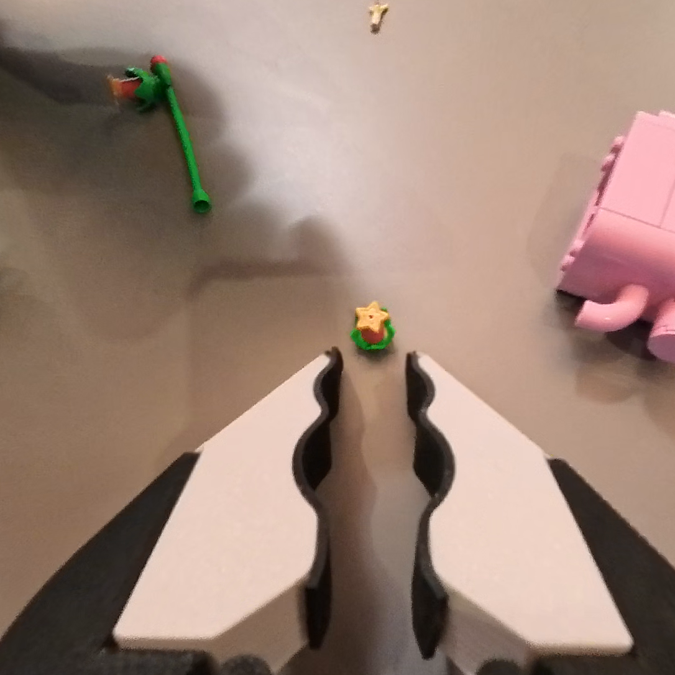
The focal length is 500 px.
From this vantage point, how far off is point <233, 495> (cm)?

8.3

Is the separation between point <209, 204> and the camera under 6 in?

No

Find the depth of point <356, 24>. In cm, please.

22.3

